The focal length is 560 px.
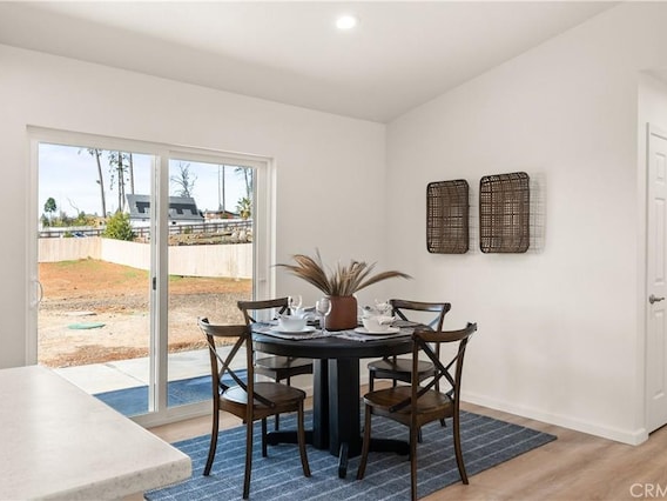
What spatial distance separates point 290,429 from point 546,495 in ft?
5.45

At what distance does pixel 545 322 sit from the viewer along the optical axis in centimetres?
412

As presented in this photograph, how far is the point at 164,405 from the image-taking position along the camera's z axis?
13.4 ft

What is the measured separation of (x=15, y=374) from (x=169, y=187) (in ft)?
9.12

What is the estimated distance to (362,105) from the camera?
490 cm

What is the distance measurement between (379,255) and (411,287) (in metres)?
0.46

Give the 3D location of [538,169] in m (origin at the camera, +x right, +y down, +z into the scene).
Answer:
(1.53, -0.60, 4.16)

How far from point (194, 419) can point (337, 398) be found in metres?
1.38

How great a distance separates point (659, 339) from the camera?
3.87 metres

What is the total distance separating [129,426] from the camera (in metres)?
1.06

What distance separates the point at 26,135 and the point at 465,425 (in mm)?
3438

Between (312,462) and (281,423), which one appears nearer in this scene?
(312,462)

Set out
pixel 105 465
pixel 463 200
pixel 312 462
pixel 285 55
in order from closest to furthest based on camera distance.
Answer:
pixel 105 465
pixel 312 462
pixel 285 55
pixel 463 200

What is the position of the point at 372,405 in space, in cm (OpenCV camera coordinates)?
(21, 84, 306)

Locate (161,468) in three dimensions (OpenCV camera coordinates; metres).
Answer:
(-0.26, 0.34, 0.88)

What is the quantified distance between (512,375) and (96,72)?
3662 millimetres

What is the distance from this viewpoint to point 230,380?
440cm

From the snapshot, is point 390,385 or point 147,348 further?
point 390,385

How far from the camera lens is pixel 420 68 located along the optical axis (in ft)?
14.2

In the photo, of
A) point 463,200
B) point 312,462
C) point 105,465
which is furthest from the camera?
point 463,200

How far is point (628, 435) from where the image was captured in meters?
3.61

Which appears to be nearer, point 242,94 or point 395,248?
point 242,94

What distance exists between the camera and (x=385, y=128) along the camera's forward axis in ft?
17.7
